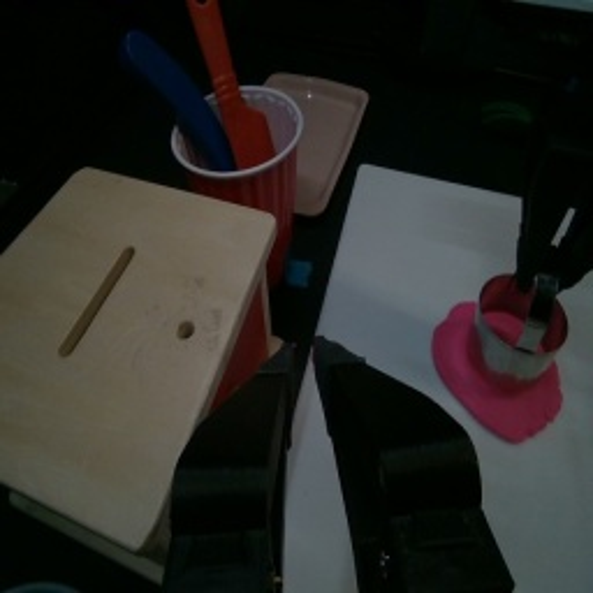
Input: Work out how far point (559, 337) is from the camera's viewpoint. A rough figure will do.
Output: It's roughly 22 centimeters from the lens.
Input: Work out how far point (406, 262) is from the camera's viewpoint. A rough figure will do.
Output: It's roughly 33 centimeters from the lens.
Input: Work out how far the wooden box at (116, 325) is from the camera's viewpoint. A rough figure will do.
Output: It's roughly 17 centimeters from the lens.
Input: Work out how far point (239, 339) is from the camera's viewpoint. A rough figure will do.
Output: It's roughly 20 centimeters from the lens.
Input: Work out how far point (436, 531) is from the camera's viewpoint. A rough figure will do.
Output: It's roughly 7 centimeters from the lens.
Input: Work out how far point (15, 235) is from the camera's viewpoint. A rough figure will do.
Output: It's roughly 38 centimeters from the lens.
